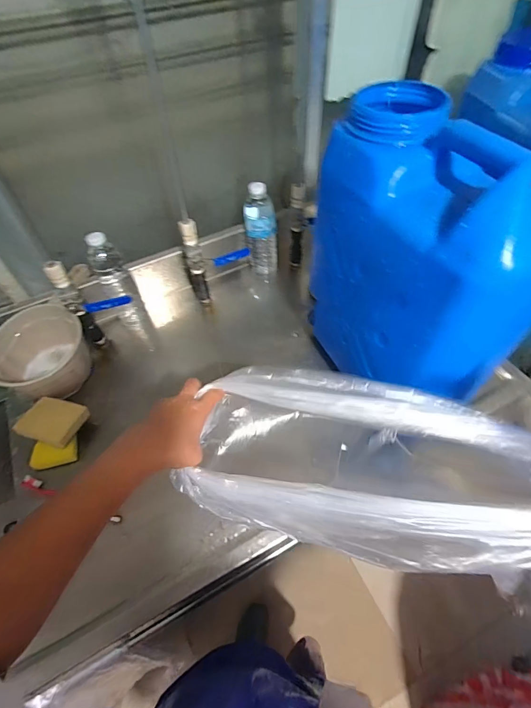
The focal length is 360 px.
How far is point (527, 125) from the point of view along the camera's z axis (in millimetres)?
627

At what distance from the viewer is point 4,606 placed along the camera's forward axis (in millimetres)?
273

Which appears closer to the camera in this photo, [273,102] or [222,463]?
[222,463]

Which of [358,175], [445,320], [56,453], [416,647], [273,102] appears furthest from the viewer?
[416,647]

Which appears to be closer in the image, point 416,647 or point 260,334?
point 260,334

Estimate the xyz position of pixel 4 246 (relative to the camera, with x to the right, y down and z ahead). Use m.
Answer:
(-0.525, -0.214, 0.721)

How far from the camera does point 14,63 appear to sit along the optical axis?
0.653 m

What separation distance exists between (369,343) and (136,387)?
0.578m

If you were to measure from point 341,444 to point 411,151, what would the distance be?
1.191ft

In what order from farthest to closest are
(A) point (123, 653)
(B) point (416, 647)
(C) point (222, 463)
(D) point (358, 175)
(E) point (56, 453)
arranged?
(B) point (416, 647)
(A) point (123, 653)
(E) point (56, 453)
(C) point (222, 463)
(D) point (358, 175)

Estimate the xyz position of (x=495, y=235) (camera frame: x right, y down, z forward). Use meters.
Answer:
(0.208, -0.107, 0.326)

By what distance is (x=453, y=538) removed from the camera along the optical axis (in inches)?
11.81

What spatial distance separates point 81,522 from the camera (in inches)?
12.41

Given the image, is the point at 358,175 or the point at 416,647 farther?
the point at 416,647

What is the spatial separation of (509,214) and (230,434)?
407 millimetres

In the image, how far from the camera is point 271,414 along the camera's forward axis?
521 mm

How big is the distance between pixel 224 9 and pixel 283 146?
300mm

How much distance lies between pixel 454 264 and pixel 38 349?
0.781 meters

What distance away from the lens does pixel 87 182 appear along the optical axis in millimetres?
805

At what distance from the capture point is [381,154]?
419 millimetres

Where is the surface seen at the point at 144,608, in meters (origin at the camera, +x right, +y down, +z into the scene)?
(-0.171, 0.359, 0.492)

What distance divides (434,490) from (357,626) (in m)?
1.129

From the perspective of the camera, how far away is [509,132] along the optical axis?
0.649m
